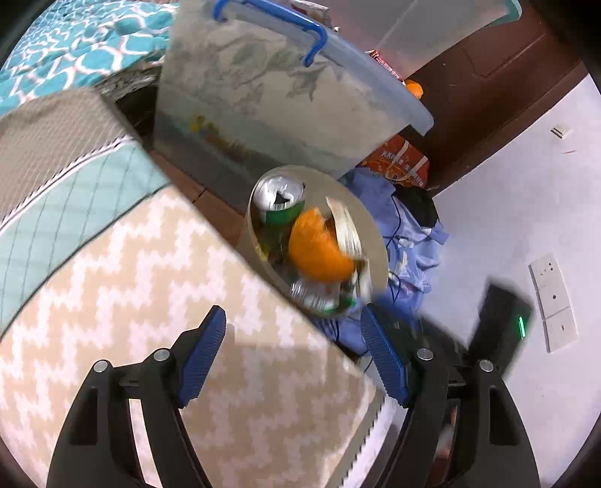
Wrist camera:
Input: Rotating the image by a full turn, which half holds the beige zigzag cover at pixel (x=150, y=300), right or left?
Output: left
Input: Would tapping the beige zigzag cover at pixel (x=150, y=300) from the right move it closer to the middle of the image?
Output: no
